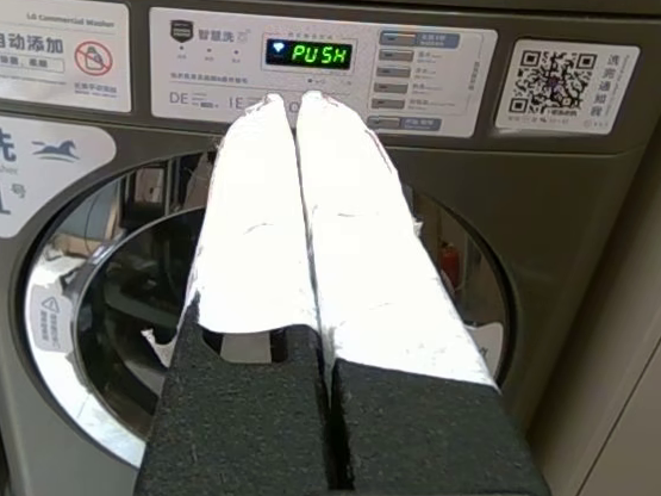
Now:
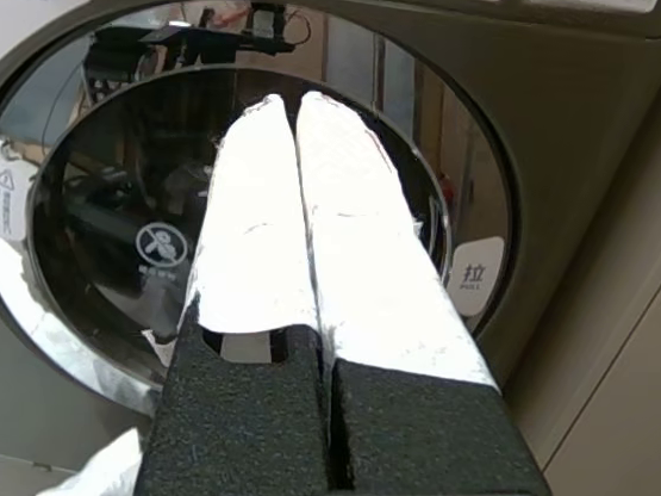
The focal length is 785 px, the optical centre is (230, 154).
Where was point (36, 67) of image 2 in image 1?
[68, 214]
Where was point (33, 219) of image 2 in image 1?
[78, 335]
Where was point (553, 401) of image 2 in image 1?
[568, 455]
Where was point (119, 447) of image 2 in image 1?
out of view
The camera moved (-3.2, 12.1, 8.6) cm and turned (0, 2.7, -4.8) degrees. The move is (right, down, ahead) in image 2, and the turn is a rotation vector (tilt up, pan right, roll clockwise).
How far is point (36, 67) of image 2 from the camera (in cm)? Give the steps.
Same point in image 1: (68, 214)
Lens distortion: small
Without the rotation = (68, 214) rotated by (0, -2.7, 4.8) degrees = (25, 199)
Disparity in y = 199 - 67 = 132 px
Pixels from centre = 199 - 154 = 45 px
Depth = (focal length × move down - pixels from centre × move ahead) / disparity = (785 × 12.1 - 45 × 8.6) / 132 = (9498.5 - 387) / 132 = 9111.5 / 132 = 69.0 cm
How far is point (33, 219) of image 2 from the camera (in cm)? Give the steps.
Same point in image 1: (78, 335)
Lens distortion: small
Without the rotation = (78, 335) rotated by (0, -2.7, 4.8) degrees = (24, 322)
Disparity in y = 322 - 219 = 103 px
Pixels from centre = 322 - 154 = 168 px
Depth = (focal length × move down - pixels from centre × move ahead) / disparity = (785 × 12.1 - 168 × 8.6) / 103 = (9498.5 - 1444.8) / 103 = 8053.7 / 103 = 78.2 cm
